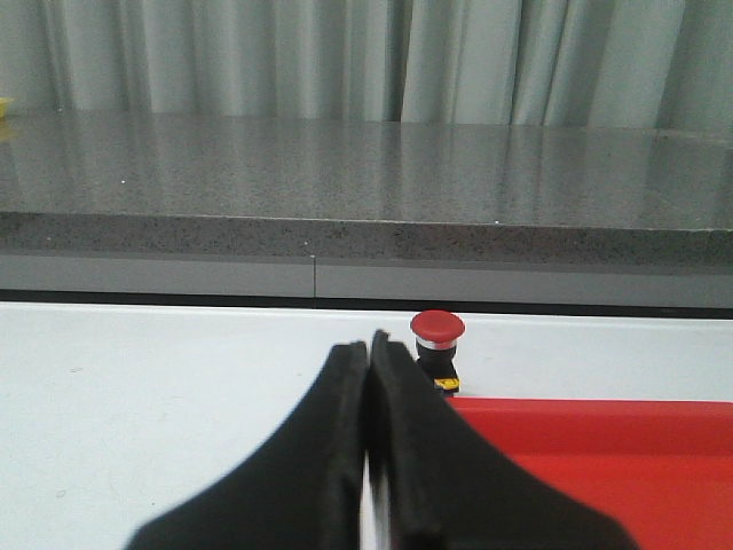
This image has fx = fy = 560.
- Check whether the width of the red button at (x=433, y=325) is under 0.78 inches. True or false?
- false
